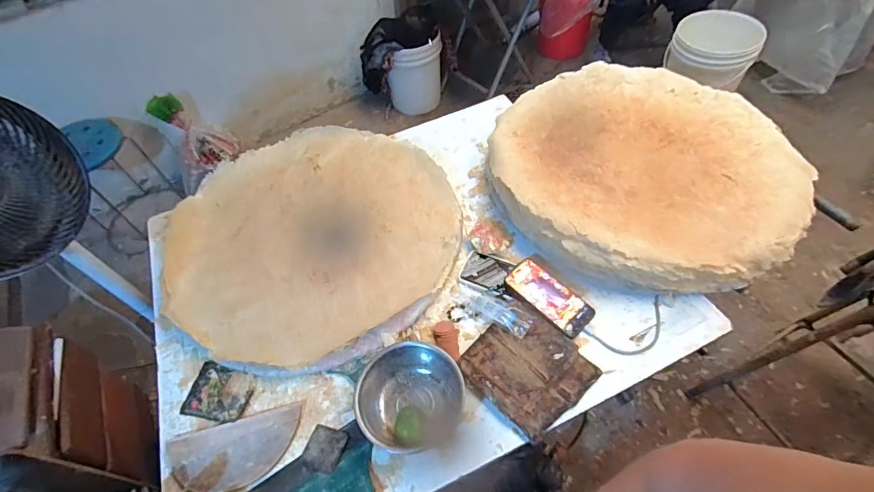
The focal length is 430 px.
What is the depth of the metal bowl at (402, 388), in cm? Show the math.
Edges: (408, 341), (408, 453)
Real size across the view ≈ 17.6 cm
Size in pixels = 453 − 341 = 112 px
Distance = focal length × real size ÷ size in pixels = 430 × 17.6 ÷ 112 = 67.6 cm
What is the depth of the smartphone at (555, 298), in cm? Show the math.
Edges: (513, 268), (587, 324)
Real size across the view ≈ 16.8 cm
Size in pixels = √((587 − 513)² + (324 − 268)²) = 93 px
Distance = focal length × real size ÷ size in pixels = 430 × 16.8 ÷ 93 = 77.7 cm
